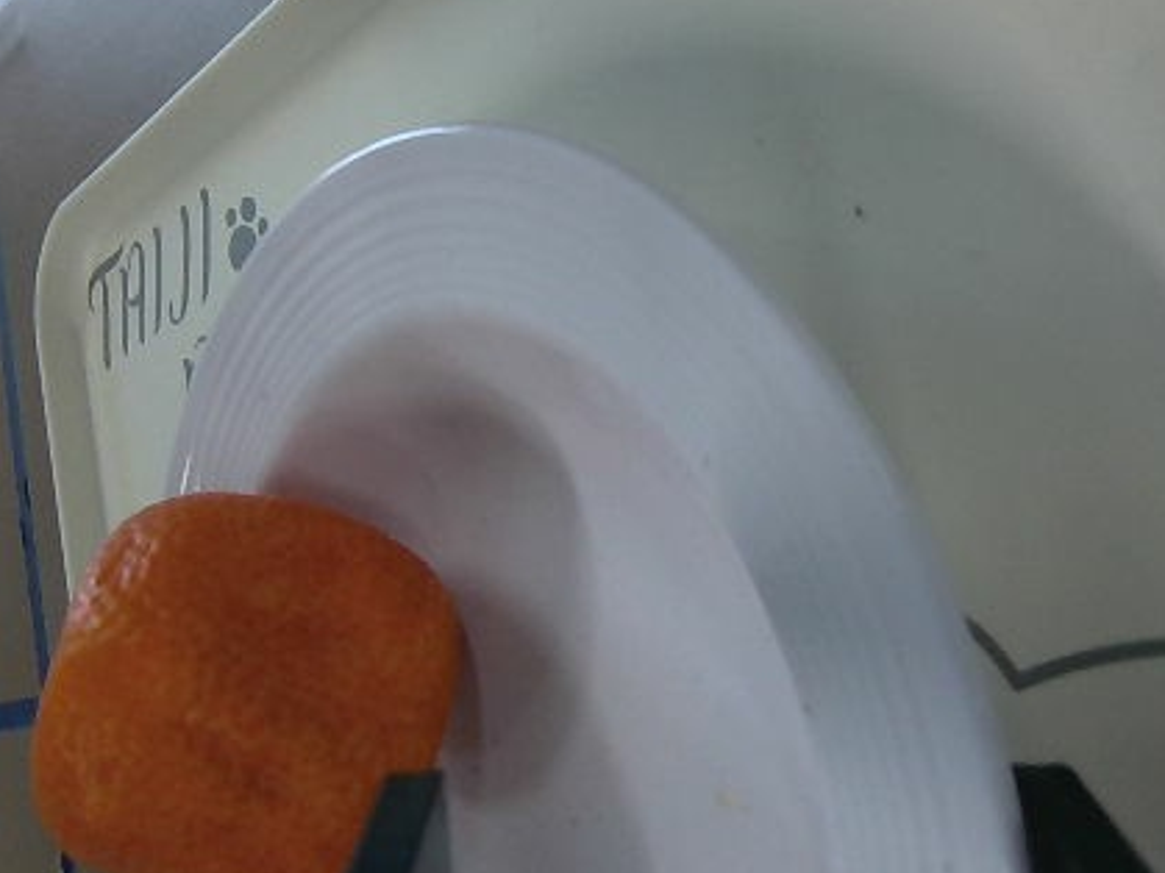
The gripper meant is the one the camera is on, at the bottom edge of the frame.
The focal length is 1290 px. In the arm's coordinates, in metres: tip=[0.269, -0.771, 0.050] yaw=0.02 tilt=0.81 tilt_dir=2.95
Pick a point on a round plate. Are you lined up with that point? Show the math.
Round plate: pixel (735, 804)
Where the gripper would land, going straight down: (915, 769)
Gap right in the image ≈ -0.024 m
Gap up in the image ≈ -0.008 m
Image right, in the arm's axes = (cos(yaw), sin(yaw)) = (cos(0.02), sin(0.02)) = (1.000, 0.020)
Image up, in the arm's axes = (-sin(yaw), cos(yaw)) = (-0.020, 1.000)
Move = gap right × image right + gap up × image up = -0.024 × (1.000, 0.020) + (-0.008) × (-0.020, 1.000) = (-0.024, -0.008) m
New position = tip + move = (0.269, -0.771) + (-0.024, -0.008) = (0.245, -0.779) m
Length of the move = √((-0.024)² + (-0.008)²) = 0.025 m
Lined up (within 0.02 m)? 0.025 ≥ 0.02, so no
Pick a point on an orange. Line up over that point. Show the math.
Orange: pixel (259, 654)
Where the gripper would land, going straight down: (915, 769)
Gap right in the image ≈ -0.076 m
Gap up in the image ≈ 0.017 m
Image right, in the arm's axes = (cos(yaw), sin(yaw)) = (cos(0.02), sin(0.02)) = (1.000, 0.020)
Image up, in the arm's axes = (-sin(yaw), cos(yaw)) = (-0.020, 1.000)
Move = gap right × image right + gap up × image up = -0.076 × (1.000, 0.020) + 0.017 × (-0.020, 1.000) = (-0.076, 0.015) m
New position = tip + move = (0.269, -0.771) + (-0.076, 0.015) = (0.193, -0.756) m
Length of the move = √((-0.076)² + 0.015²) = 0.077 m
Lined up before the move (within 0.02 m)? 0.077 ≥ 0.02, so no
